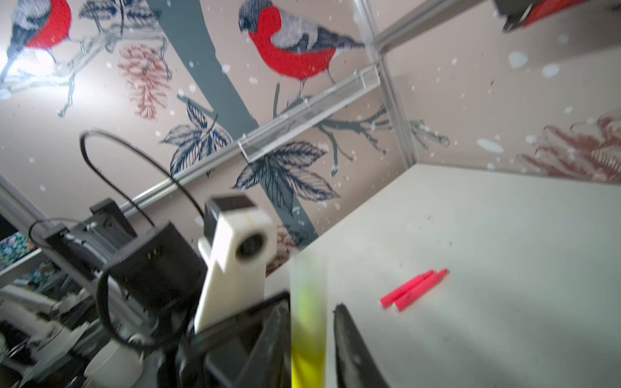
please estimate depth for point (430, 325)
Reply in plain English.
About 35.5 centimeters.
What's the depth of point (67, 215) in this frame? Reply in plain English.
Point (67, 215) sits about 53.5 centimeters away.
Estimate how far from the lens point (562, 240) is. Reply in plain English.
36.1 centimeters.
Quick one: point (76, 243) nearer the lens than point (105, 33)? Write 1 for yes and 0 for no.
1
